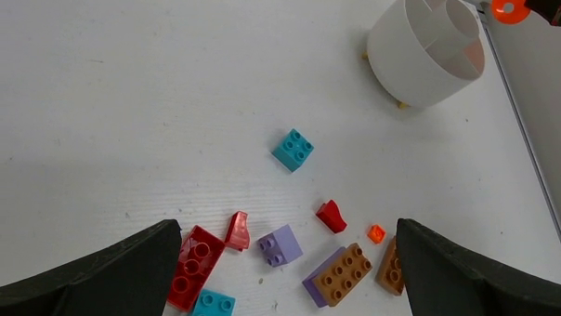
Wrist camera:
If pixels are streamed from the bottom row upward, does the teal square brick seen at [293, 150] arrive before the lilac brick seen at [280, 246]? no
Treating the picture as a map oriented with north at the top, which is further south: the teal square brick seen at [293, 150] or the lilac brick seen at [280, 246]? the lilac brick
